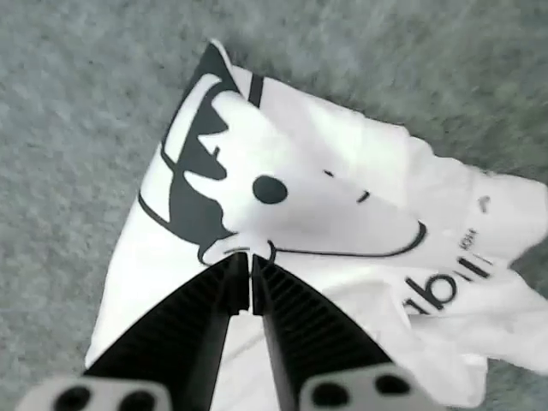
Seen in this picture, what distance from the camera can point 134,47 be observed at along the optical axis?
14.4cm

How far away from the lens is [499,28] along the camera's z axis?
14.2 centimetres

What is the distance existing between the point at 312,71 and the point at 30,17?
0.10m

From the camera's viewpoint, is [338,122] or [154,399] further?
[338,122]

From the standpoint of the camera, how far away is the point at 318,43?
0.15 m

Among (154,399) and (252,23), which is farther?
(252,23)

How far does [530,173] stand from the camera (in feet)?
0.54

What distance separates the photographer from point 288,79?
0.15m

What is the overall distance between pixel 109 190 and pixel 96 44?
5.8cm

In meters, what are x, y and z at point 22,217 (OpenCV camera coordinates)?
(-0.106, 0.007, 0.171)

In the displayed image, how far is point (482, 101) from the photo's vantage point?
15.3 cm

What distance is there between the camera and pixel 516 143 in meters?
0.16

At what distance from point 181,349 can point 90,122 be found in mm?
106

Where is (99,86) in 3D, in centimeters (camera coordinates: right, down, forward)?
(-6.3, -4.4, 14.9)

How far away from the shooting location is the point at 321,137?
14.7 centimetres

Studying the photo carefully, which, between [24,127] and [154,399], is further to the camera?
[24,127]

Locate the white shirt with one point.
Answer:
(342,206)

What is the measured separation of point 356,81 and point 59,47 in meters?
0.11
